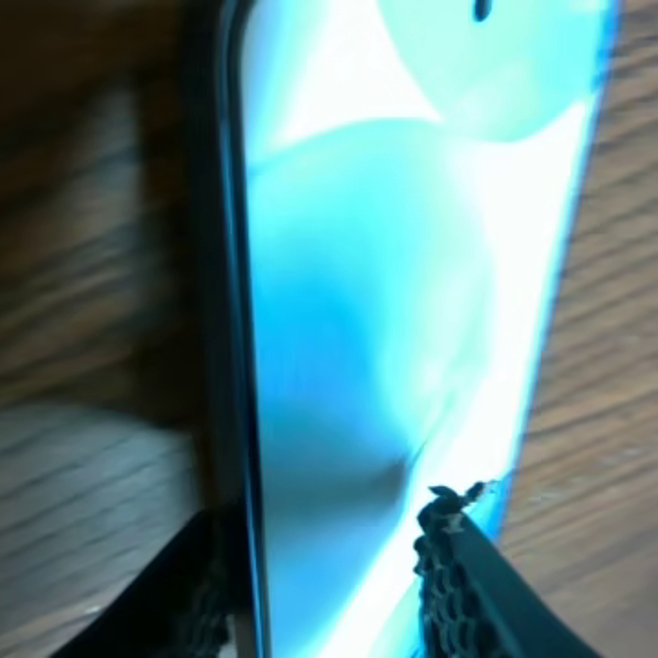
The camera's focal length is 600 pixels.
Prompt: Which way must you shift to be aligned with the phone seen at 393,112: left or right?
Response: Right.

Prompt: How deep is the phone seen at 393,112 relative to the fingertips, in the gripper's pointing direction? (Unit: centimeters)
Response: Approximately 2.1 centimeters.

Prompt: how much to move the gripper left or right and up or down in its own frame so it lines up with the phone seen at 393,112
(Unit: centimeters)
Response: Right 1.3 centimeters and up 6.3 centimeters.

